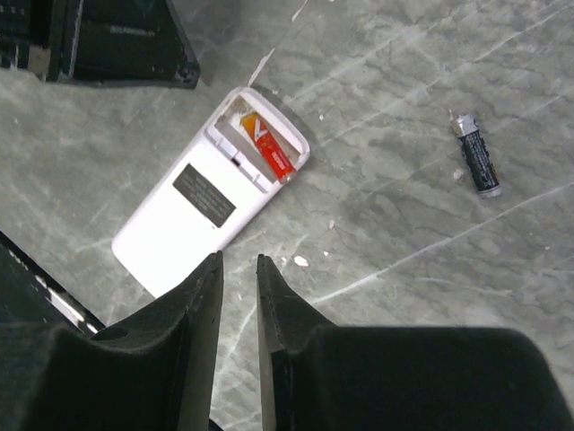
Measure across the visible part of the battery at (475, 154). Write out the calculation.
Physical span ≈ 4.2 cm
Edges: (461, 115), (491, 197)
Apparent span = sqrt((491 - 461)^2 + (197 - 115)^2) = 87 px
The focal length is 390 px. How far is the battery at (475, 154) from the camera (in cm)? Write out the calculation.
Distance from the camera = focal length * physical span / apparent span = 390 * 4.2 / 87 = 18.8 cm
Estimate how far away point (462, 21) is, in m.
0.182
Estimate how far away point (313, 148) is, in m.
0.213
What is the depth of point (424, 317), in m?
0.215
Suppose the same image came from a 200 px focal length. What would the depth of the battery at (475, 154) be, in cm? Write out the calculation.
Distance from the camera = focal length * physical span / apparent span = 200 * 4.2 / 87 = 9.7 cm
